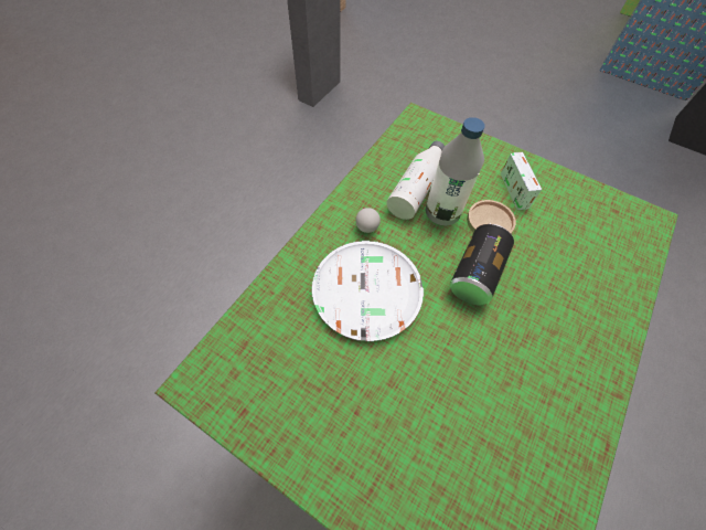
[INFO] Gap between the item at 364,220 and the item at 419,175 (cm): 2.8
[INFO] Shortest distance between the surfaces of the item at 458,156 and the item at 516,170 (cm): 10.4
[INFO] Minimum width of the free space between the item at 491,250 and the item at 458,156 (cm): 4.3
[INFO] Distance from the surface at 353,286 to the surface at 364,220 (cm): 11.4
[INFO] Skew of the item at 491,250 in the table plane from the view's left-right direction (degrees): 61
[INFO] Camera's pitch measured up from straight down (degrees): 30
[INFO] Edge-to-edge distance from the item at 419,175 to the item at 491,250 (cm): 10.3
